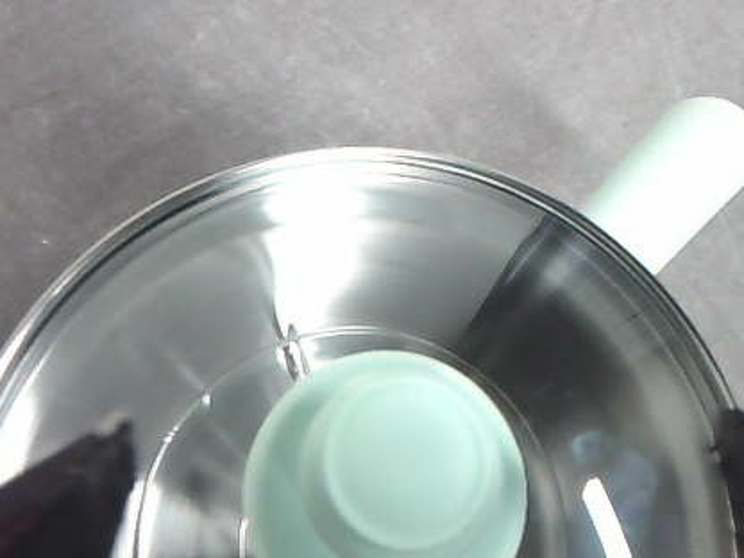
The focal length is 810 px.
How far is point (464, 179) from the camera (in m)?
0.186
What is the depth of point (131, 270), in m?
0.170
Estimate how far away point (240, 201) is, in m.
0.177
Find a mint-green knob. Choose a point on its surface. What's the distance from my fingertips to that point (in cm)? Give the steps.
Where the fingertips would meet: pixel (434, 439), depth ≈ 12.3 cm
Mint-green knob: pixel (385, 494), depth ≈ 11.9 cm
Ahead = object depth - fingertip depth = 11.9 - 12.3 = -0.4 cm
Right of the fingertips ≈ -0.7 cm
Down from the fingertips ≈ 0.7 cm
Straight-line distance = sqrt(ahead^2 + right^2 + down^2) = sqrt((-0.4)^2 + (-0.7)^2 + 0.7^2) = 1.1 cm
